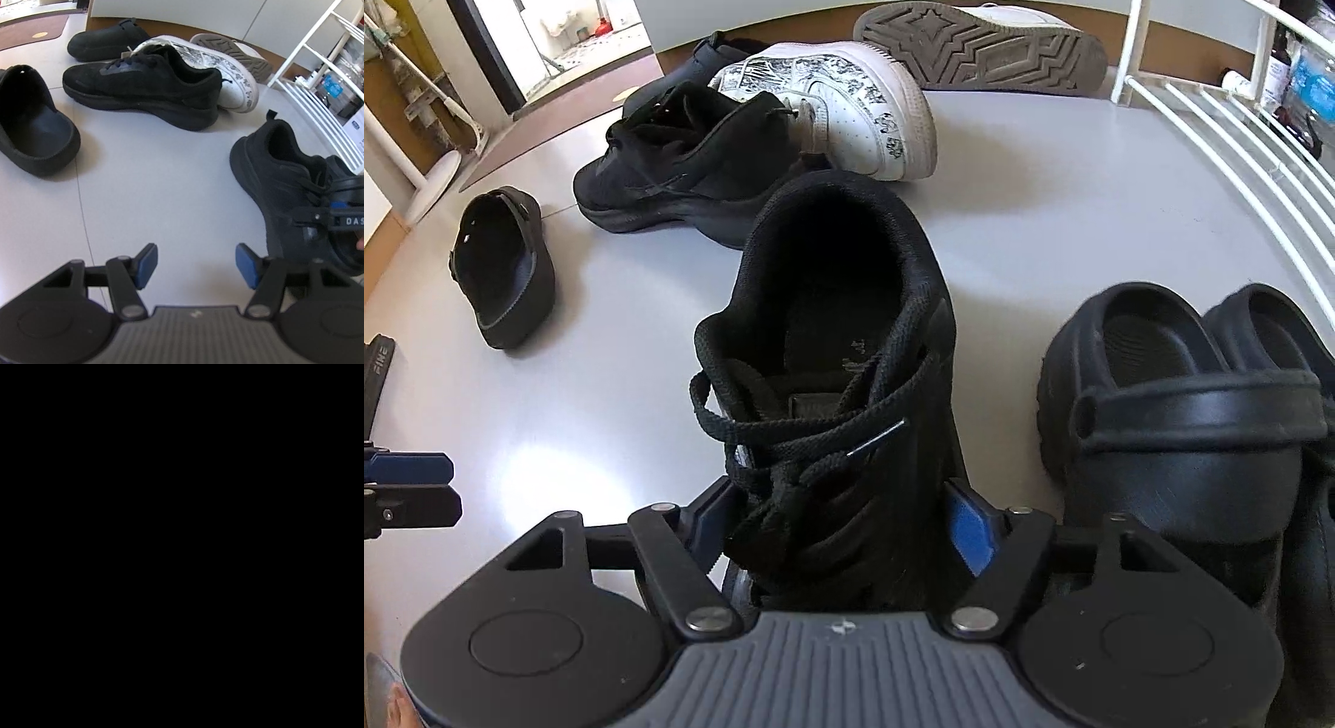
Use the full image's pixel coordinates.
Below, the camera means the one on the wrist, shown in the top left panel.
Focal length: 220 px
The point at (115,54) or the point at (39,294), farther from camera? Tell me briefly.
The point at (115,54).

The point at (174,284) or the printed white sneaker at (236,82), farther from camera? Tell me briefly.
The printed white sneaker at (236,82).

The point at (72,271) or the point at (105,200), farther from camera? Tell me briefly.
The point at (105,200).

